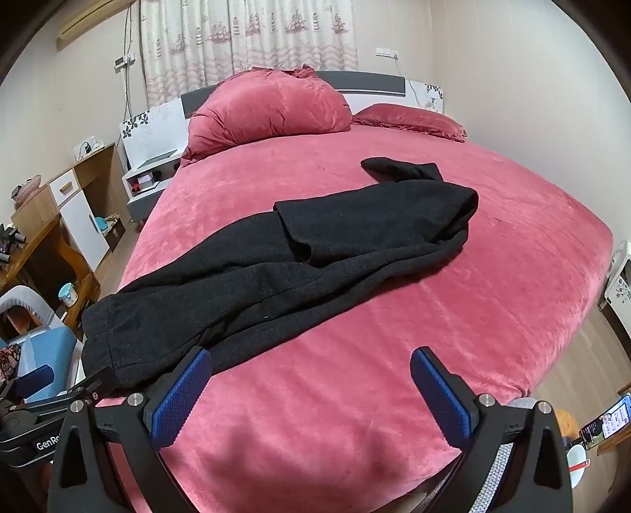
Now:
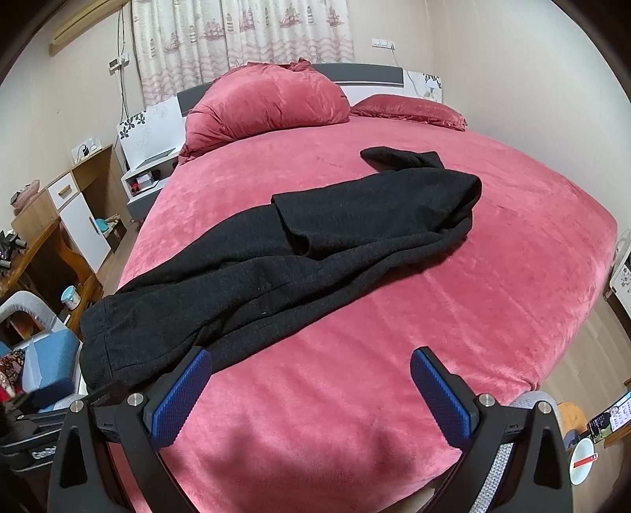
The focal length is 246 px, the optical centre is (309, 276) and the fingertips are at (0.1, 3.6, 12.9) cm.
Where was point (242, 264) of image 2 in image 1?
[246, 270]
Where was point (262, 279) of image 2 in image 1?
[264, 284]
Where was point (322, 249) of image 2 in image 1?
[323, 257]
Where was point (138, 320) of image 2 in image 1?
[140, 320]
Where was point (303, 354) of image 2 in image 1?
[302, 357]
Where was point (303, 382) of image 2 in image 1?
[303, 384]
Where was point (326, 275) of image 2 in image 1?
[326, 282]
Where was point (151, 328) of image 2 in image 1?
[153, 329]
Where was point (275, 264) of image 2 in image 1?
[277, 270]
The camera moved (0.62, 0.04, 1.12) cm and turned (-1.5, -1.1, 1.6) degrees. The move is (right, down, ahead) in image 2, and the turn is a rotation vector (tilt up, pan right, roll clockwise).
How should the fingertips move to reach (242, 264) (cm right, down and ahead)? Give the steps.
In image 1: (246, 270)
Lens distortion: small
With the camera's turn undone = (246, 270) rotated by (1.5, 1.1, -1.6) degrees = (251, 265)
Shift in x = 251 - 242 = 9 px, too small to triangulate
Depth: about 26.6 cm
Right of the camera: about -7.4 cm
Down from the camera: about -1.3 cm
From the fingertips = (right, down, depth) - fingertips = (-7.4, -1.3, 26.6) - (0.1, 3.6, 12.9) = (-7.5, -4.9, 13.7) cm
Between the fingers? no
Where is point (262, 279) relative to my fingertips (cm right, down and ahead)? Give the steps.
In image 1: (264, 284)
Lens distortion: small
With the camera's turn undone = (264, 284) rotated by (1.5, 1.1, -1.6) degrees = (269, 279)
Shift in x = 269 - 262 = 7 px, too small to triangulate
Depth: about 26.1 cm
Right of the camera = (x - centre x) * depth / focal length = (262 - 309) * 26.1 / 246 = -5.0 cm
Down from the camera = (y - centre y) * depth / focal length = (279 - 276) * 26.1 / 246 = 0.3 cm
From the fingertips = (right, down, depth) - fingertips = (-5.0, 0.3, 26.1) - (0.1, 3.6, 12.9) = (-5.1, -3.3, 13.2) cm
Between the fingers? no
